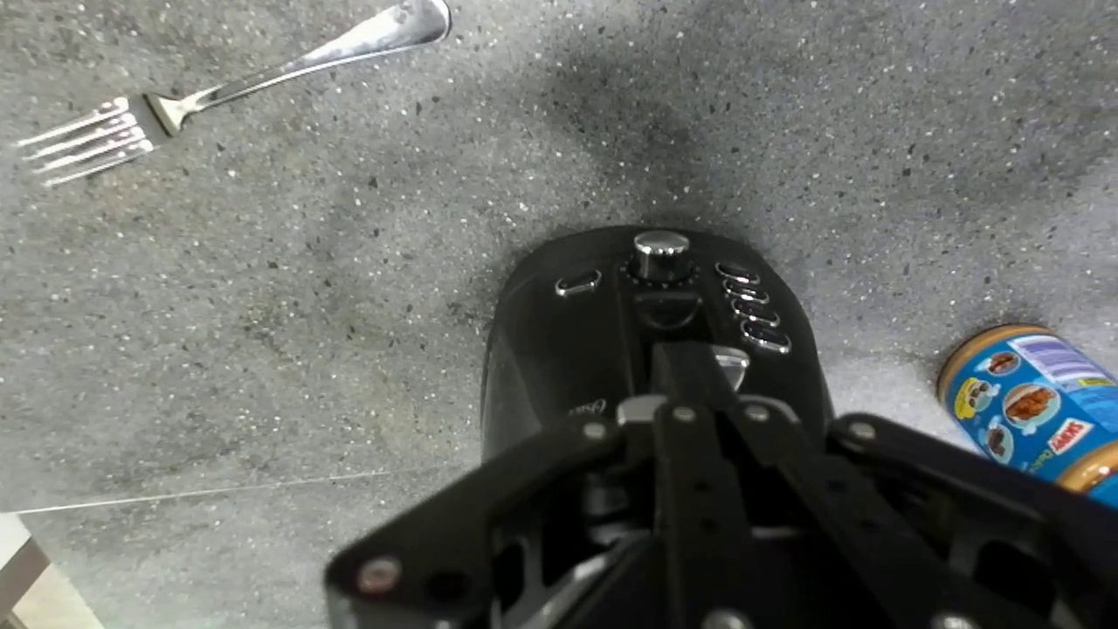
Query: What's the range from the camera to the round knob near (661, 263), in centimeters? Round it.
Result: The camera is separated from the round knob near (661, 263) by 26 centimeters.
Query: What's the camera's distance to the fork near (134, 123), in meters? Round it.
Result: The range from the camera to the fork near (134, 123) is 0.29 meters.
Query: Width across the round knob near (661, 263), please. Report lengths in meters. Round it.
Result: Width-wise, the round knob near (661, 263) comes in at 0.02 meters.
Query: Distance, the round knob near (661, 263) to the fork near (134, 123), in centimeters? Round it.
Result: The segment joining the round knob near (661, 263) and the fork near (134, 123) has a length of 24 centimeters.
